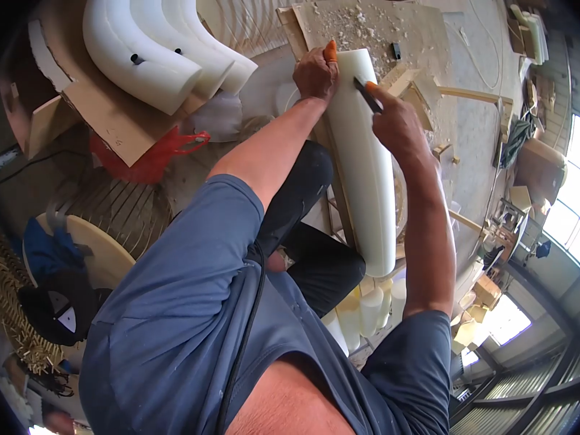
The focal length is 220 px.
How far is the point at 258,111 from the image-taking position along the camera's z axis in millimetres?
745

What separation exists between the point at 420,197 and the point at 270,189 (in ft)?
0.68

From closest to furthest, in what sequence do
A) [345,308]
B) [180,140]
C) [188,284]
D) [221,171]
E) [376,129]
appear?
[188,284] → [221,171] → [376,129] → [180,140] → [345,308]

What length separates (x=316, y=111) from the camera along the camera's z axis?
35.5 centimetres

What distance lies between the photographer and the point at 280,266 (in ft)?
2.05

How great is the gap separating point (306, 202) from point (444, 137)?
26.01 inches

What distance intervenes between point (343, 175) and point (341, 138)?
9.7 centimetres

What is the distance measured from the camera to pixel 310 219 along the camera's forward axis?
3.471ft

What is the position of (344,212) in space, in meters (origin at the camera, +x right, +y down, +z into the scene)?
(0.152, -0.015, 0.607)

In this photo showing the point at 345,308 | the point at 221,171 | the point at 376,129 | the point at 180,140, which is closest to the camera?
the point at 221,171

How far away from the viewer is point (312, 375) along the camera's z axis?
0.19m

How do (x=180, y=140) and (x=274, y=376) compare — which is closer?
(x=274, y=376)

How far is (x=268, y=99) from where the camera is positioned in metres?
0.74

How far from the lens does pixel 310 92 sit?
1.137 ft

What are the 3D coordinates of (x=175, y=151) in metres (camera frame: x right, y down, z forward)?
(-0.329, -0.189, 0.555)

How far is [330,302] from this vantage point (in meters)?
0.59

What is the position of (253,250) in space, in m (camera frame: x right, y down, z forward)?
(-0.065, 0.058, 0.394)

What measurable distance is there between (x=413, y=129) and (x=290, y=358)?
0.33 m

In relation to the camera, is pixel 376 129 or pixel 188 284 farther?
pixel 376 129

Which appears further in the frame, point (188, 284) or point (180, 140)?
point (180, 140)

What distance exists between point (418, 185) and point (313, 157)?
192 millimetres

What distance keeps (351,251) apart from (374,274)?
146 millimetres

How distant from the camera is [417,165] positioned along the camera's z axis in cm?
25.3
